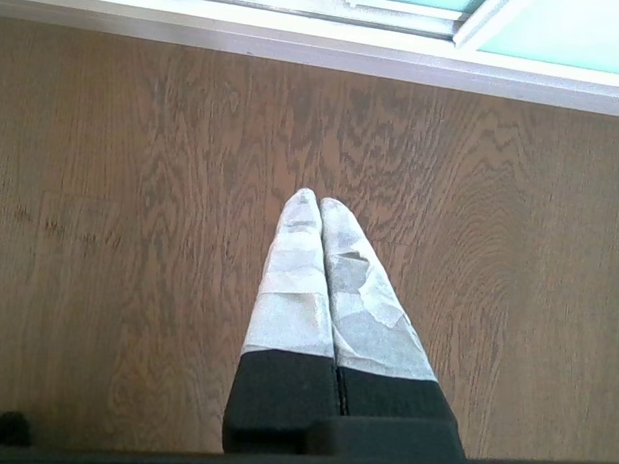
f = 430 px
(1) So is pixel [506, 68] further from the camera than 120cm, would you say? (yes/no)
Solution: no
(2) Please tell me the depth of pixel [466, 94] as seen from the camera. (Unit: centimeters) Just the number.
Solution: 58.4
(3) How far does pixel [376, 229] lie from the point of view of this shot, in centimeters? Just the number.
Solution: 57.5
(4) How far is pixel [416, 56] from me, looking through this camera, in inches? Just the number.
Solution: 20.7
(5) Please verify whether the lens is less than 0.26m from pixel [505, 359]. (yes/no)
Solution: no
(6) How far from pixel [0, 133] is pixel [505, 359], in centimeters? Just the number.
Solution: 73.6
